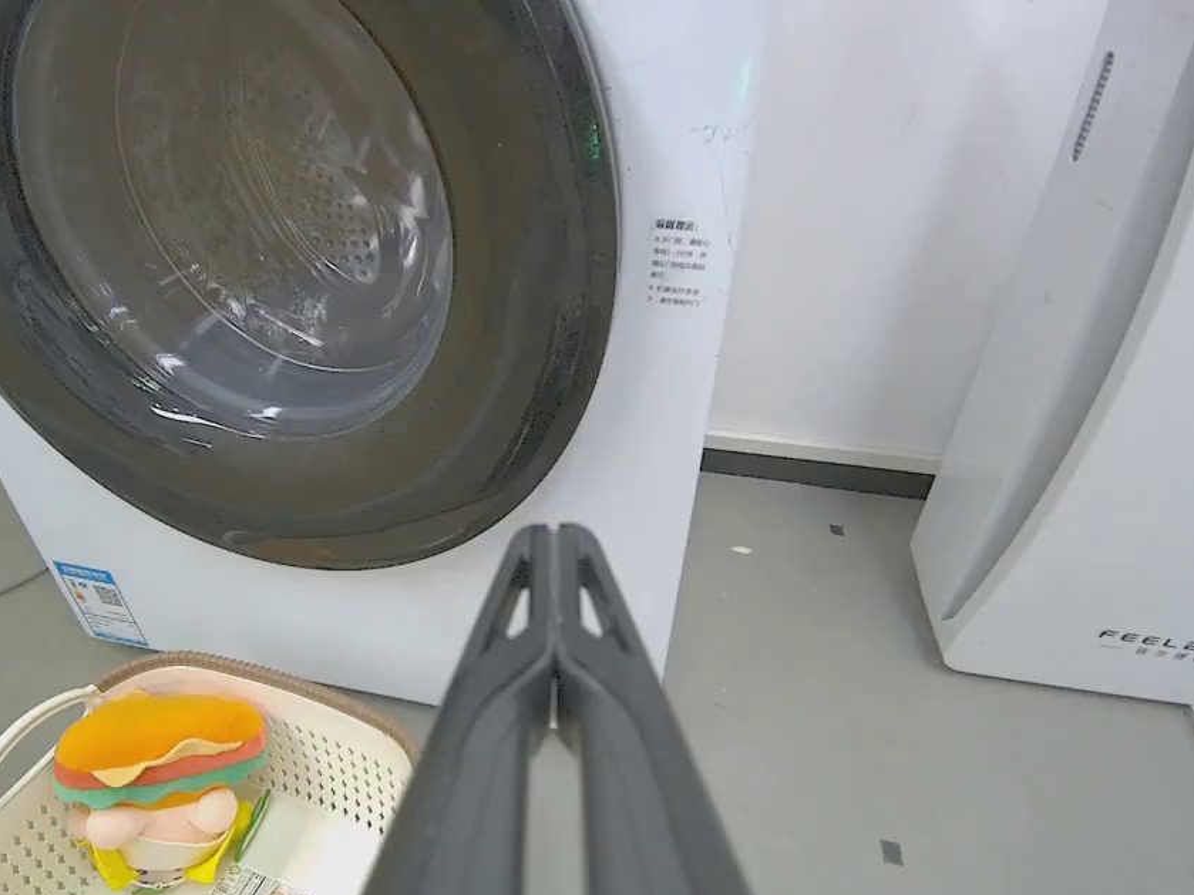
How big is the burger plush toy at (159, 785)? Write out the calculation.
Actual span ≈ 15.0 cm
Edge pixels: (159, 695), (159, 888)
Apparent span = 888 - 695 = 193 px
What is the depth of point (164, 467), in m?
0.52
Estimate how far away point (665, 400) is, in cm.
42.4
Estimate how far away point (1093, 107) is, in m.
0.53
